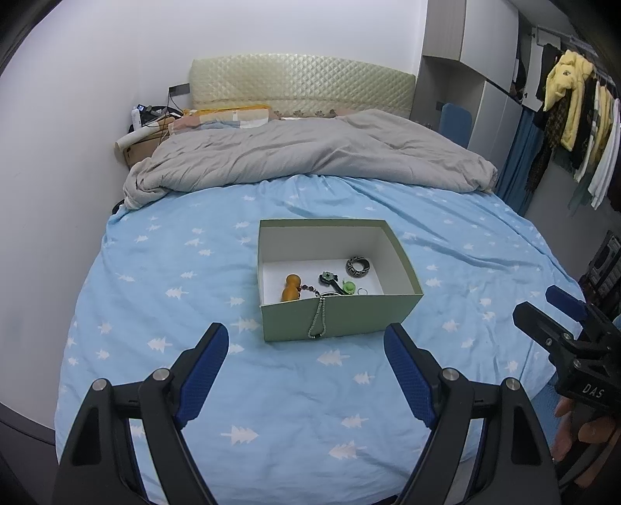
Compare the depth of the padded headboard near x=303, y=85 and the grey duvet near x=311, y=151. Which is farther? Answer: Of the padded headboard near x=303, y=85 and the grey duvet near x=311, y=151, the more distant from the viewpoint is the padded headboard.
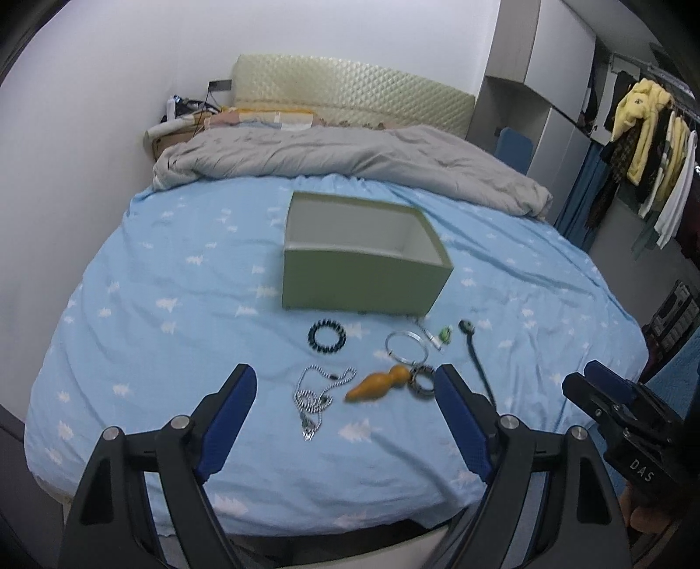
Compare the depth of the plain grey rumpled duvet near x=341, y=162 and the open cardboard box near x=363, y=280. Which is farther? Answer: Of the plain grey rumpled duvet near x=341, y=162 and the open cardboard box near x=363, y=280, the more distant from the viewpoint is the plain grey rumpled duvet.
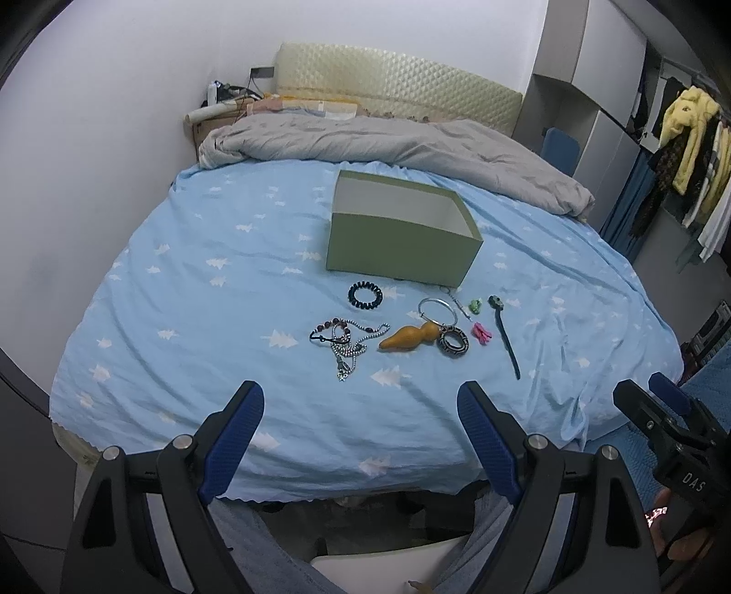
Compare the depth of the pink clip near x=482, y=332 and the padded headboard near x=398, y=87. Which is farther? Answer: Of the pink clip near x=482, y=332 and the padded headboard near x=398, y=87, the more distant from the viewpoint is the padded headboard.
